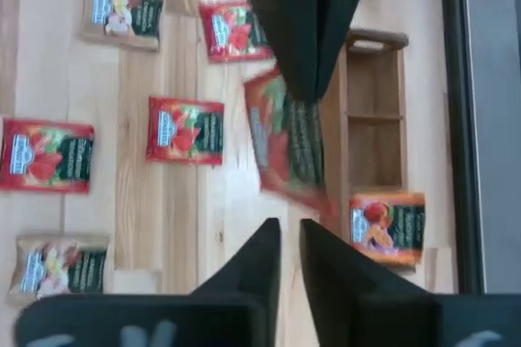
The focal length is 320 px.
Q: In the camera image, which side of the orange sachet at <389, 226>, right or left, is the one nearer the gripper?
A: left
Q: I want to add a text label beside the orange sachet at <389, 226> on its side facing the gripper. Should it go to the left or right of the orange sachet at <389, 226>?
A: left
